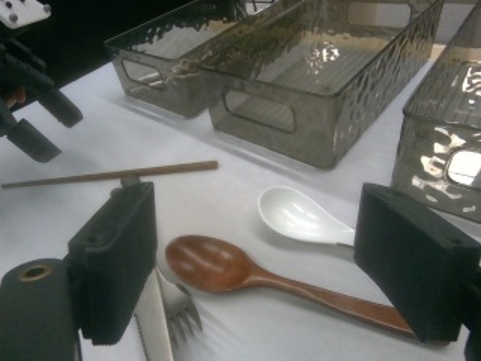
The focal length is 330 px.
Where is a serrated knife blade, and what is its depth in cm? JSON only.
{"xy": [148, 312], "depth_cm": 20.8}
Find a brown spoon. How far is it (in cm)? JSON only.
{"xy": [209, 263], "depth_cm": 22.6}
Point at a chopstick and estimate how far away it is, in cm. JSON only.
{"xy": [202, 166], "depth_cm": 33.1}
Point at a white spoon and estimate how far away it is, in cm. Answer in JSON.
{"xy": [293, 215], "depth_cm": 25.1}
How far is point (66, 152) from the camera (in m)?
0.398
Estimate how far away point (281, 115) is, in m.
0.303
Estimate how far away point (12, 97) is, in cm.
31.7
